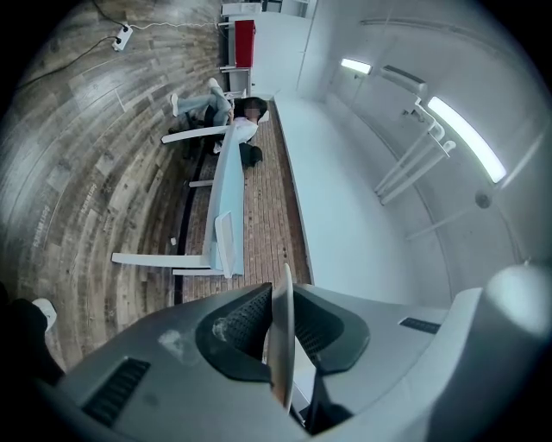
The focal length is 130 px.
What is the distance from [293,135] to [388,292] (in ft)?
9.214

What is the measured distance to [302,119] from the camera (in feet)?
8.071

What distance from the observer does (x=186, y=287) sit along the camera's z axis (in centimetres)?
107.8

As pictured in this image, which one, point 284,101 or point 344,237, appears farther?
point 284,101

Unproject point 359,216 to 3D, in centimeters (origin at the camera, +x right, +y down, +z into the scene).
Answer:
(107.1, -4.6, 155.2)

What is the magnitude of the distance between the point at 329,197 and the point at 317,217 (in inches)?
14.44

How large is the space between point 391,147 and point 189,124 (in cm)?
311.7

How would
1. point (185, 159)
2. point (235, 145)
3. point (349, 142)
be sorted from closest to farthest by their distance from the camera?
point (235, 145)
point (185, 159)
point (349, 142)

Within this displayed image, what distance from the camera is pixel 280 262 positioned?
4.401ft

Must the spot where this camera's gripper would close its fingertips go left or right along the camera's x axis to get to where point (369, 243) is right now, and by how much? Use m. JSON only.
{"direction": "right", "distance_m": 1.133}

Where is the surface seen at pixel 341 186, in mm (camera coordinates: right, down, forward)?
(899, -467, 1716)

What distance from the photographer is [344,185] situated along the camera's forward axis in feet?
5.708

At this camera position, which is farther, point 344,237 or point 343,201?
point 343,201

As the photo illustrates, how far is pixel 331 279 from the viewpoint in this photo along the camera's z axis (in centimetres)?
119.8

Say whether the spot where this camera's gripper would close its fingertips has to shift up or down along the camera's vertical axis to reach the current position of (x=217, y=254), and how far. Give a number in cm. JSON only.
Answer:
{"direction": "down", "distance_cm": 10.5}

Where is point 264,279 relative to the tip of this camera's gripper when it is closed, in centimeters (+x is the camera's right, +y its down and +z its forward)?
(-14.3, 55.1, 114.0)

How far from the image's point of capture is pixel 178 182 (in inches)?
50.17

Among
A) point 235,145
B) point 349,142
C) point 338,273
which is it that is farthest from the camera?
point 349,142

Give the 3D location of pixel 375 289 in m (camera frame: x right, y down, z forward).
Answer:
(1.127, 0.806, 1.188)

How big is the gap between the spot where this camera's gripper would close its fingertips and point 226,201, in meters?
0.728

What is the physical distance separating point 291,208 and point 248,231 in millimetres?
600

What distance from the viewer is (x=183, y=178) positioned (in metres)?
1.375

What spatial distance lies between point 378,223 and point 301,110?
3169mm

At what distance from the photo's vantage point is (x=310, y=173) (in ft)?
5.733

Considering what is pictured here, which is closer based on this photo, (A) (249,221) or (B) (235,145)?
(B) (235,145)

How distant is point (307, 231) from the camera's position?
4.521 ft

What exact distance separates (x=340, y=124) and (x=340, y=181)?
2116mm
